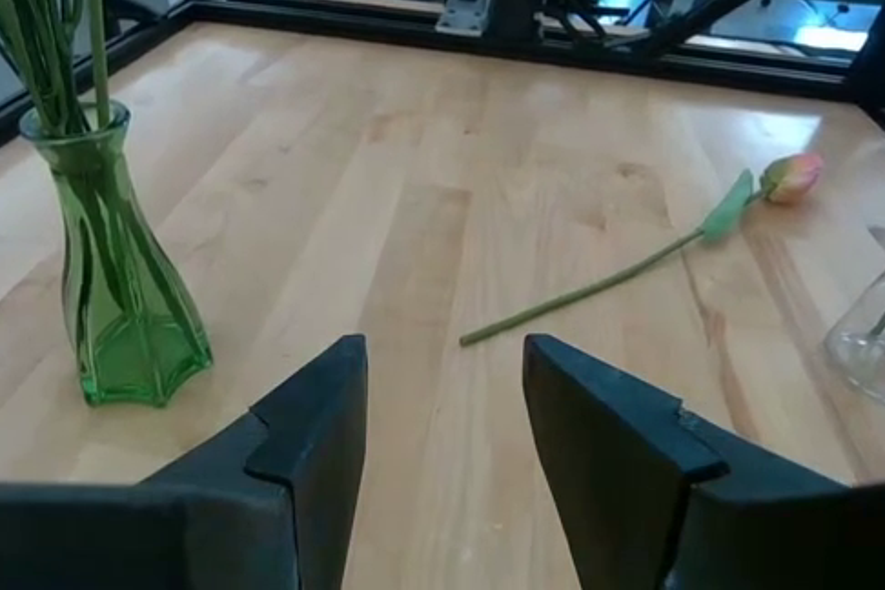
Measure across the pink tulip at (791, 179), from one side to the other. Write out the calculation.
Actual size ≈ 3.4 cm
Opposite edges: (791, 157), (791, 203)
Size in pixels = 203 - 157 = 46 px
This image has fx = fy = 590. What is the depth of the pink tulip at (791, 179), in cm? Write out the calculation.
Depth = focal length · actual size / size in pixels = 590 · 3.4 / 46 = 43.6 cm
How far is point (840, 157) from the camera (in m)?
0.515
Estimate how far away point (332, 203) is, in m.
0.405
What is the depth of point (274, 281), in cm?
33.7
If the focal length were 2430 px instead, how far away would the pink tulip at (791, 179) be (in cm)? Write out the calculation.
Depth = focal length · actual size / size in pixels = 2430 · 3.4 / 46 = 179.6 cm
